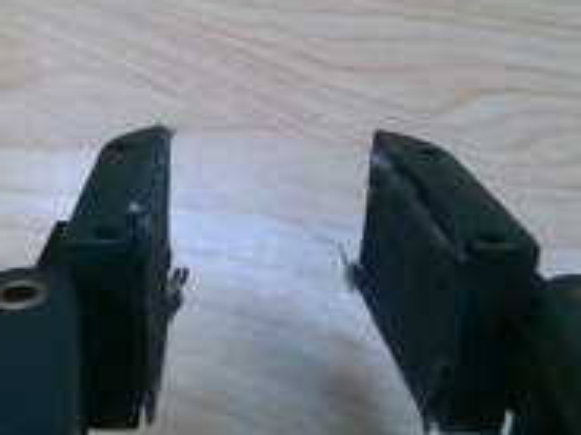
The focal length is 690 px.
point (333,386) depth estimate = 0.125 m
point (314,146) to point (491,395) depth separation = 0.074 m
more distant: point (437,414) or point (472,1) = point (472,1)
point (449,92) observed depth = 0.158 m
point (355,392) camera distance = 0.124 m
